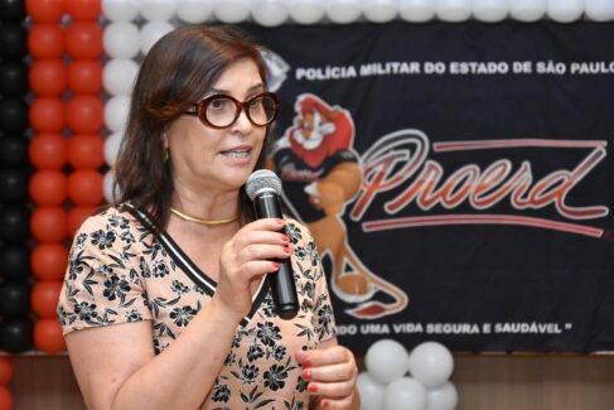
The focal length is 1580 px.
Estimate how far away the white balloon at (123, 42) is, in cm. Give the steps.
Edge pixels: (102, 39), (140, 39)
True size: about 13.2 cm
Size in the image = 140 - 102 = 38 px
Distance = focal length * true size / size in the image = 1580 * 13.2 / 38 = 548.8 cm
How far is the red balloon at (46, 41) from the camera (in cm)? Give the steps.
Edge pixels: (27, 41), (64, 41)
True size: about 13.0 cm
Size in the image = 64 - 27 = 37 px
Distance = focal length * true size / size in the image = 1580 * 13.0 / 37 = 555.1 cm
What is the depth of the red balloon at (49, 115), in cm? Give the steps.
Edge pixels: (28, 115), (65, 115)
True size: about 10.6 cm
Size in the image = 65 - 28 = 37 px
Distance = focal length * true size / size in the image = 1580 * 10.6 / 37 = 452.6 cm
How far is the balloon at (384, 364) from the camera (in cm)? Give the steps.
Edge pixels: (386, 339), (386, 384)
True size: about 14.6 cm
Size in the image = 384 - 339 = 45 px
Distance = focal length * true size / size in the image = 1580 * 14.6 / 45 = 512.6 cm
